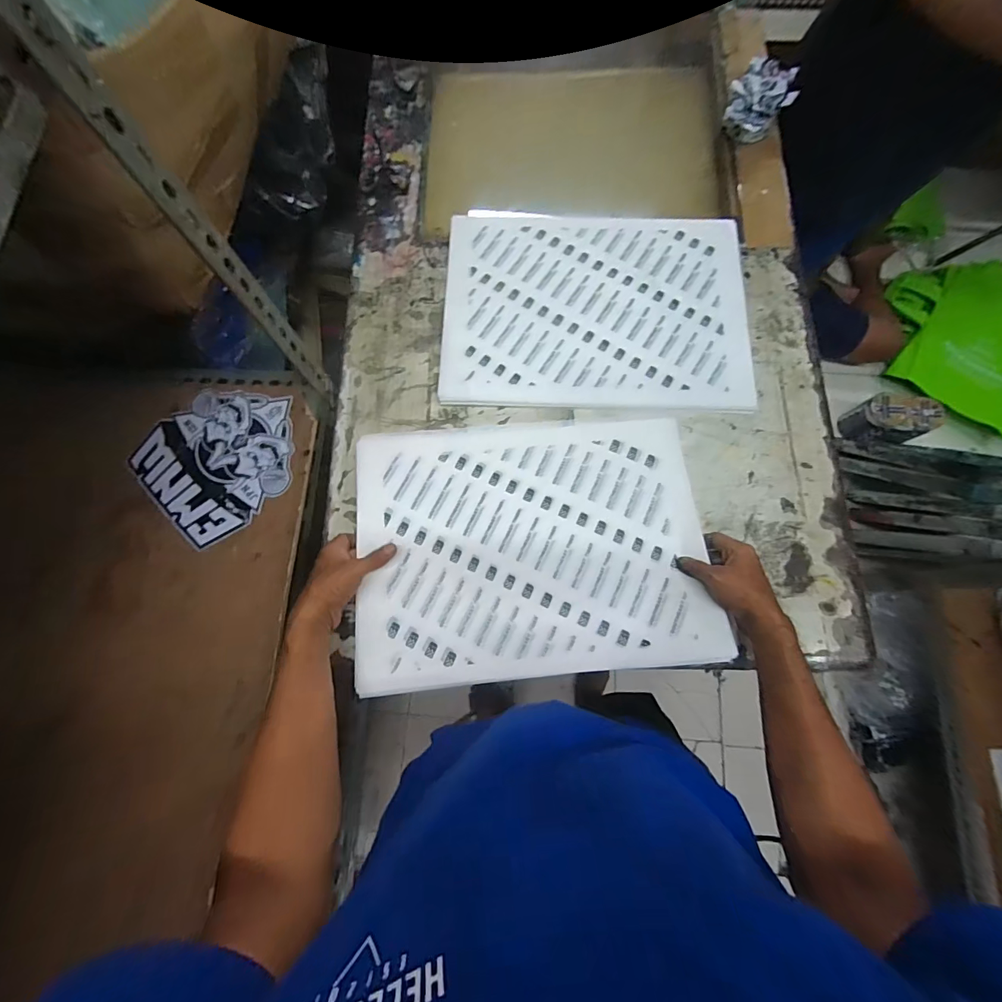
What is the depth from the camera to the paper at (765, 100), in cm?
72.1
